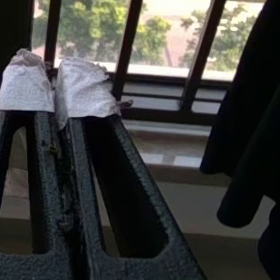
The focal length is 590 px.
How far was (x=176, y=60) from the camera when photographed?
3.617 feet

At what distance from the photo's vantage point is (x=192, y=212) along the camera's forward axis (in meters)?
1.22

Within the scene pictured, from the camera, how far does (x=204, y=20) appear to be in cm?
103.7

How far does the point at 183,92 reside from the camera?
1.12 m

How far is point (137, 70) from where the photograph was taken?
111.2cm

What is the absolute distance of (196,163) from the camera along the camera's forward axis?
1.12m

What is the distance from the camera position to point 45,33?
1.02 m

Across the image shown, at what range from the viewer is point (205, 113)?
3.698 feet

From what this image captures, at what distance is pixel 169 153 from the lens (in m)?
1.13
